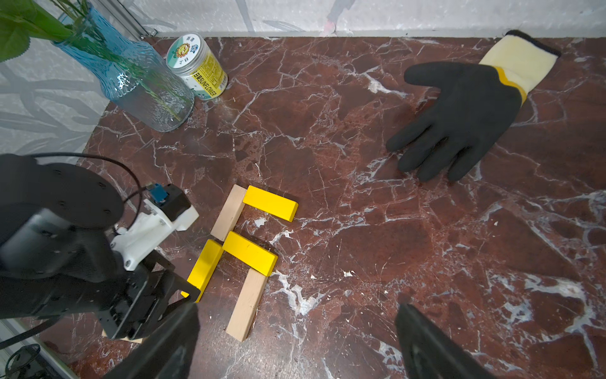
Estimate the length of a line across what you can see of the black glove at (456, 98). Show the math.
Physical size ≈ 23.1 cm
Opposite edges: (405, 171), (497, 42)
Size in pixels = √((497 - 405)² + (171 - 42)²) = 158 px
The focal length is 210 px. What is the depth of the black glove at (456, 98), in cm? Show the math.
Depth = focal length × physical size / size in pixels = 210 × 23.1 / 158 = 30.7 cm
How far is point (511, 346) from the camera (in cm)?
23.7
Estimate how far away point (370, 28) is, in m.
0.426
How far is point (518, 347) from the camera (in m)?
0.235
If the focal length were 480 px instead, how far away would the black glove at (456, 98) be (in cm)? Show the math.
Depth = focal length × physical size / size in pixels = 480 × 23.1 / 158 = 70.2 cm
